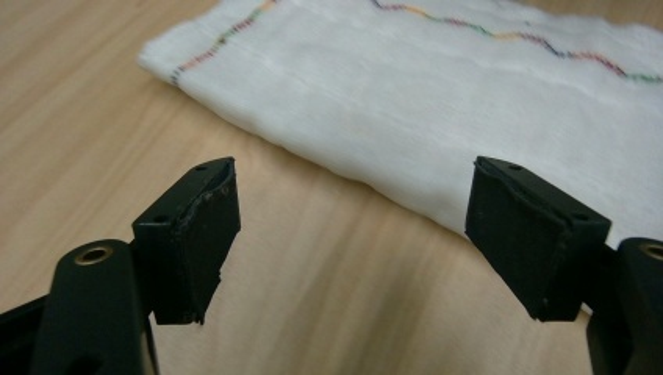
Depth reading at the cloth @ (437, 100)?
15.4 cm
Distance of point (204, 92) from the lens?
17.0 cm
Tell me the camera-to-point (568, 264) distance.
6.6 cm
